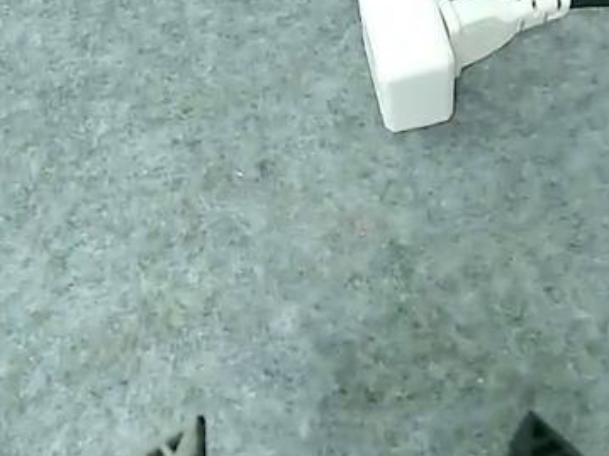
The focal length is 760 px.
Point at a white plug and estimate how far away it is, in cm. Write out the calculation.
Position in the image: (423, 36)
Edge pixels: (364, 44), (569, 3)
Size in the image = √((569 - 364)² + (44 - 3)²) = 209 px
True size ≈ 5.9 cm
Distance from the camera = focal length × true size / size in the image = 760 × 5.9 / 209 = 21.5 cm
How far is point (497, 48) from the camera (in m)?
0.23
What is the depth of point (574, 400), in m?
0.20
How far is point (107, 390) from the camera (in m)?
0.22
